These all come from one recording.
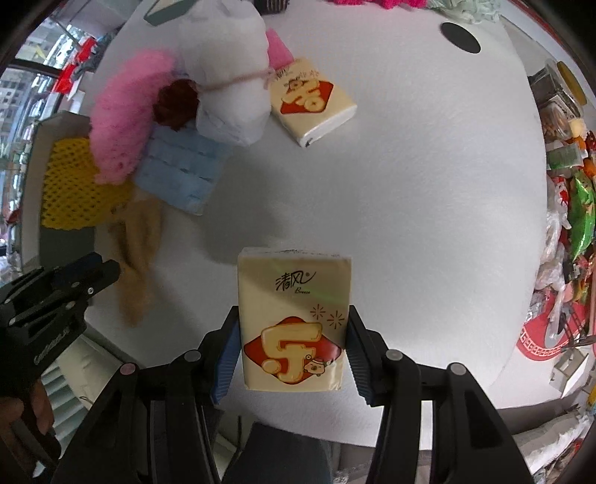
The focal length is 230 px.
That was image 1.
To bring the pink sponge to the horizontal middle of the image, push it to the right.
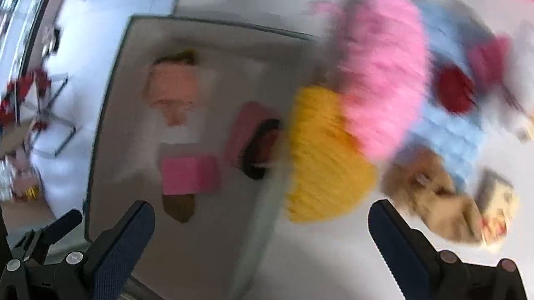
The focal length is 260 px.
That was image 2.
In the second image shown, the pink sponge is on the right.
